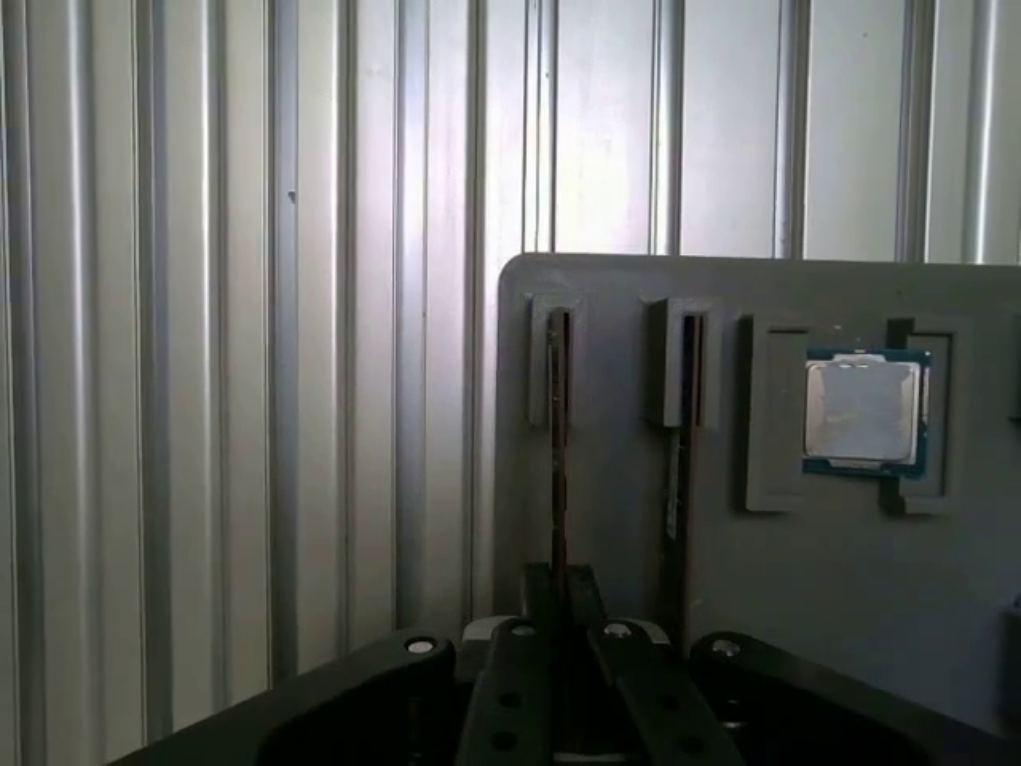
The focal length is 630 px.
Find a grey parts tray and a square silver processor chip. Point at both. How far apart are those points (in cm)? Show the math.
Grey parts tray: pixel (881, 578), depth ≈ 19.4 cm
Square silver processor chip: pixel (867, 394), depth ≈ 18.2 cm
Difference in the image plane ≈ 5.8 cm
Depth difference = 19.4 − 18.2 = 1.2 cm
Total distance = √(difference in the image plane² + depth difference²) = √(5.8² + 1.2²) = 5.9 cm
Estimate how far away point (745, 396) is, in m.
0.187
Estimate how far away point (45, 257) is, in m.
0.192
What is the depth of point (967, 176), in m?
0.196
